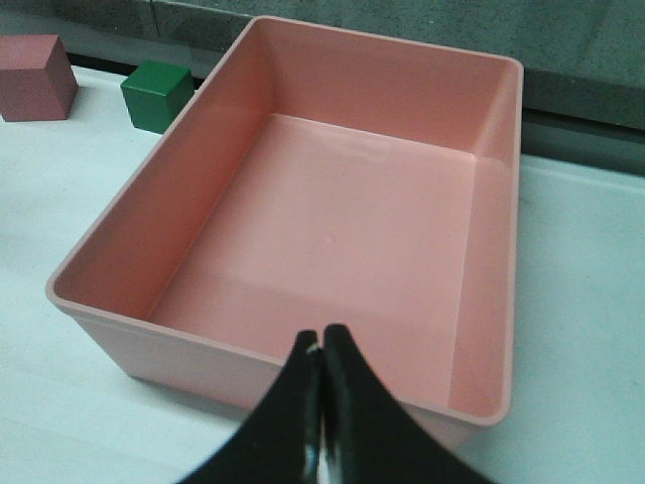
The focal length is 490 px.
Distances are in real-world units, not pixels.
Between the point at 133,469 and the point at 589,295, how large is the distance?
0.35 metres

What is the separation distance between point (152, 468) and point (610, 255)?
1.270 feet

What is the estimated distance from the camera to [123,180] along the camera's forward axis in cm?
45.7

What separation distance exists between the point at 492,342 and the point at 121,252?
229mm

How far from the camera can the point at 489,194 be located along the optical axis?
0.39 m

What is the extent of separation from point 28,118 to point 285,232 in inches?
11.67

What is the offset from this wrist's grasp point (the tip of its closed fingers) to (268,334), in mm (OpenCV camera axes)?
(-39, 43, 241)

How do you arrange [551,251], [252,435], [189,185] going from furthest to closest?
[551,251] > [189,185] > [252,435]

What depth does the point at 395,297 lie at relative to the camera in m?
0.38

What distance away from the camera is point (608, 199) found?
0.47m

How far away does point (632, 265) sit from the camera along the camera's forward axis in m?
0.42

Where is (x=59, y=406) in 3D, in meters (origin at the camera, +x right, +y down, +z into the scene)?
(-0.167, 0.114, 0.322)

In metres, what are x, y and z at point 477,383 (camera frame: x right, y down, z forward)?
(0.088, 0.085, 0.278)

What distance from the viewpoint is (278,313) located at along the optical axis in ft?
1.21

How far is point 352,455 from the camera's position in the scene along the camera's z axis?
0.07 metres

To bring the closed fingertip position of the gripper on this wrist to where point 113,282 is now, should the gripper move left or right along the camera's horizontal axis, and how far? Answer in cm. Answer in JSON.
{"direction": "left", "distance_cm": 13.2}

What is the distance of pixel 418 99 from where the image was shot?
0.47 meters

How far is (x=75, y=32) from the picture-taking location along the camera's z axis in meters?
0.54

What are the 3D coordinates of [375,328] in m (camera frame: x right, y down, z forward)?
(0.041, 0.072, 0.364)

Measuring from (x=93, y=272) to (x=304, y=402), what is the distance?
24.8 cm

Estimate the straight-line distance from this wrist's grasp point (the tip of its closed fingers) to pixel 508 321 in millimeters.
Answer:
174

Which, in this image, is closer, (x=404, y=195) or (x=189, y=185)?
(x=189, y=185)

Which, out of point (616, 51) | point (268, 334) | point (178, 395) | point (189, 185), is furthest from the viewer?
point (616, 51)

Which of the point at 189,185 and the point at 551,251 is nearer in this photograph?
the point at 189,185

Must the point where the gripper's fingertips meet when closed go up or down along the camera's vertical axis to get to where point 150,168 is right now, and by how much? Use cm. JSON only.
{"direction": "up", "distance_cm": 7.2}

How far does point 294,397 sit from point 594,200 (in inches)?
18.32
